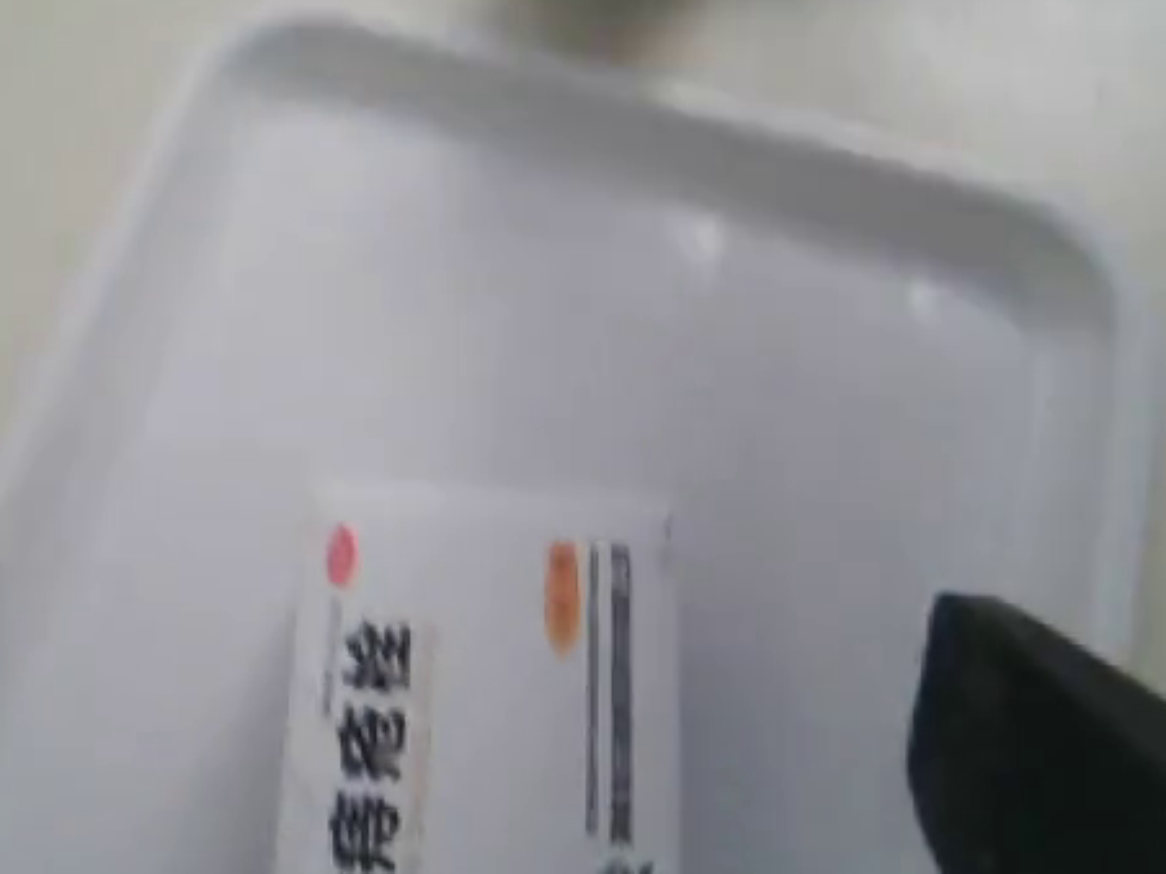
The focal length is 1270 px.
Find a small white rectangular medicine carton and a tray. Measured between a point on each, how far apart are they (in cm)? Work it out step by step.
Small white rectangular medicine carton: at (478, 759), depth ≈ 16.7 cm
Tray: at (1046, 372), depth ≈ 23.4 cm
Difference in the image plane ≈ 11.7 cm
Depth difference = 23.4 - 16.7 = 6.7 cm
Straight-line distance = sqrt(difference in the image plane^2 + depth difference^2) = sqrt(11.7^2 + 6.7^2) = 13.5 cm
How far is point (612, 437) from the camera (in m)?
0.230
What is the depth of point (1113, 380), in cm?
22.8
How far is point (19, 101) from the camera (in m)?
0.262
